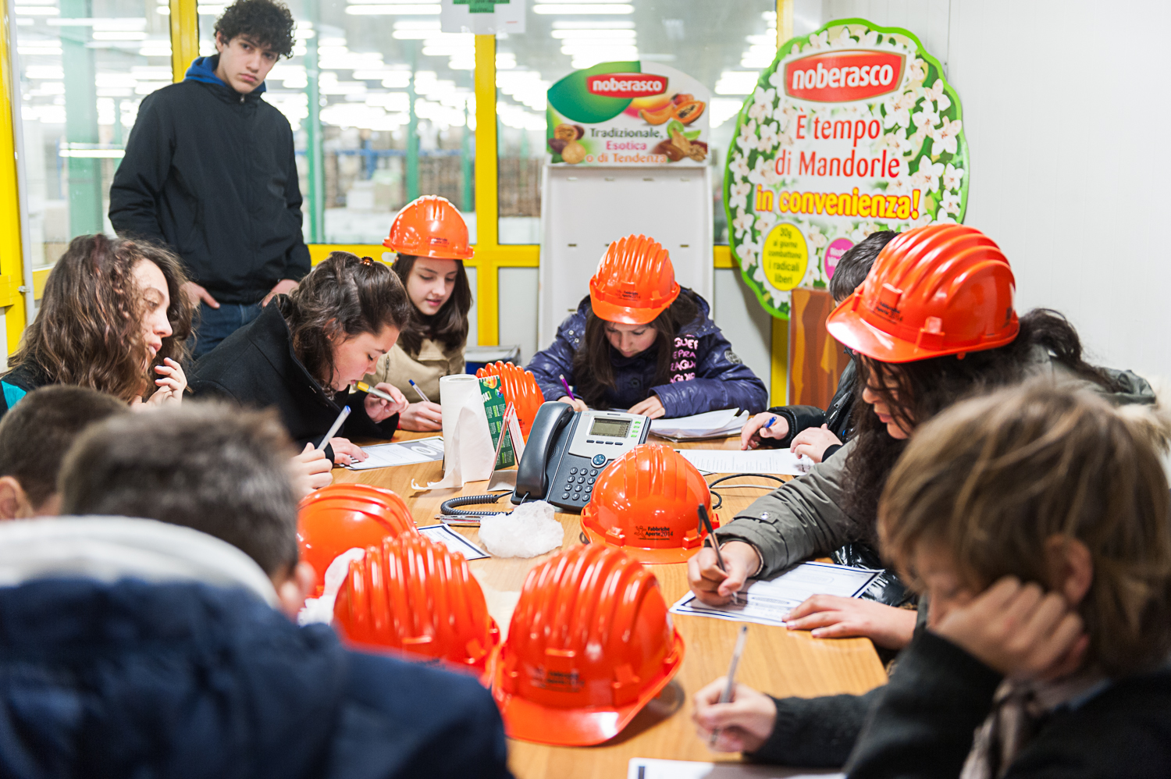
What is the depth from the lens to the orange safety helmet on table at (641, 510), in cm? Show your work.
Edge pixels: (581, 515), (717, 516)
True span parallel to the image plane: about 26.4 cm
Apparent span = sqrt((717 - 581)^2 + (516 - 515)^2) = 136 px
Focal length: about 890 px
Depth = focal length * true span / apparent span = 890 * 26.4 / 136 = 172.8 cm
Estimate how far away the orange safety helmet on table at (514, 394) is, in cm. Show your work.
Edge pixels: (477, 371), (528, 441)
True span parallel to the image plane: about 23.4 cm
Apparent span = sqrt((528 - 477)^2 + (441 - 371)^2) = 87 px
Depth = focal length * true span / apparent span = 890 * 23.4 / 87 = 239.4 cm
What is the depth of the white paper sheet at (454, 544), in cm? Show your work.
Edge pixels: (418, 527), (490, 555)
True span parallel to the image plane: about 15.5 cm
Apparent span = sqrt((490 - 418)^2 + (555 - 527)^2) = 77 px
Depth = focal length * true span / apparent span = 890 * 15.5 / 77 = 179.2 cm
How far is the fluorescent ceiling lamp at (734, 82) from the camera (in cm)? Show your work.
Edge pixels: (716, 82), (756, 82)
True span parallel to the image plane: about 22.5 cm
Apparent span = 756 - 716 = 40 px
Depth = focal length * true span / apparent span = 890 * 22.5 / 40 = 500.6 cm
